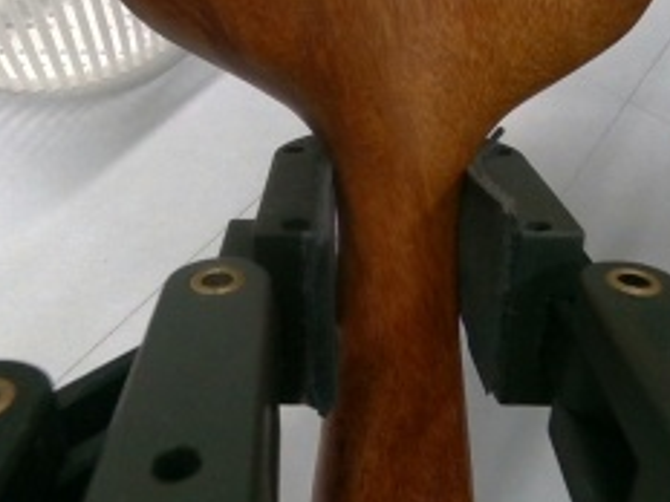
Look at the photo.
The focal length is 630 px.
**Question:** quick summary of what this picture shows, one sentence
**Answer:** Two dark gripper jaws sit on either side of the narrow part of a brown wooden object that flares out at the top, over a pale surface with thin seam lines and part of a white slatted basket in the corner.

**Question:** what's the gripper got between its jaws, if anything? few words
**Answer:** a brown wooden handle

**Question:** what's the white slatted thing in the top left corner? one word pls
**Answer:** Basket

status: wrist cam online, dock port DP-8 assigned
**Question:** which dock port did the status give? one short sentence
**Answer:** The assigned dock port is DP-8.

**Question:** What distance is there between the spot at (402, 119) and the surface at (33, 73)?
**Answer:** 205 mm

